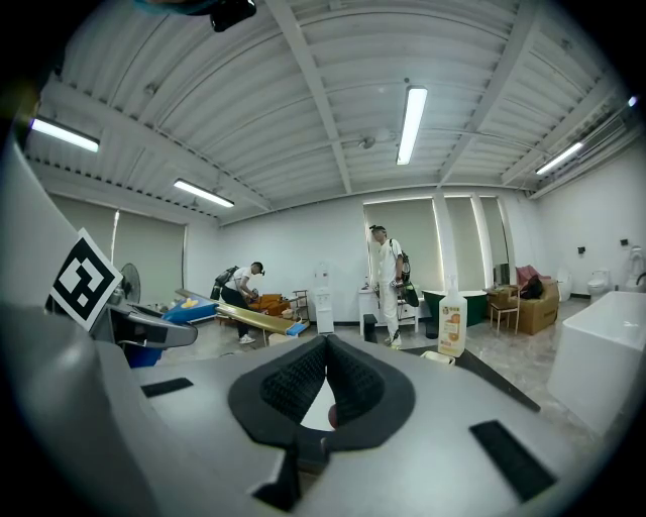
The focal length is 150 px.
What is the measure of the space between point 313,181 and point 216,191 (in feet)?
6.84

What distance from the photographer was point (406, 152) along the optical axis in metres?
1.70

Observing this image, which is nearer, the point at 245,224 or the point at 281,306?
the point at 281,306

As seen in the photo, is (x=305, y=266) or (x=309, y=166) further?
(x=305, y=266)

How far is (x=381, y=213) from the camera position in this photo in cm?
317.6

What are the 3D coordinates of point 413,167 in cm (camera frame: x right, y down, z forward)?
(170.7, -183.3, 245.2)

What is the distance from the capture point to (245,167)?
217.8cm

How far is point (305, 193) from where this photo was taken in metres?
3.35

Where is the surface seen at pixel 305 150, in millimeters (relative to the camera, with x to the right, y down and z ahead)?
(-292, -1615, 1939)

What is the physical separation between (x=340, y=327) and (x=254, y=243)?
2.93 m

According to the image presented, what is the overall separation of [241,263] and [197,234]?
151.8cm

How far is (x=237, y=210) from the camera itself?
3802 millimetres

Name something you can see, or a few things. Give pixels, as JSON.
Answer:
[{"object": "squeegee", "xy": [253, 322]}]

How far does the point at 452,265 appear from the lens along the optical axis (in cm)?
269.5

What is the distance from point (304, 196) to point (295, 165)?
1009 mm

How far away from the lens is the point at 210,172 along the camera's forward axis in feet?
6.40

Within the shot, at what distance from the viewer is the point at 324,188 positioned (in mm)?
3191

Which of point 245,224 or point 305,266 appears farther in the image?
point 245,224
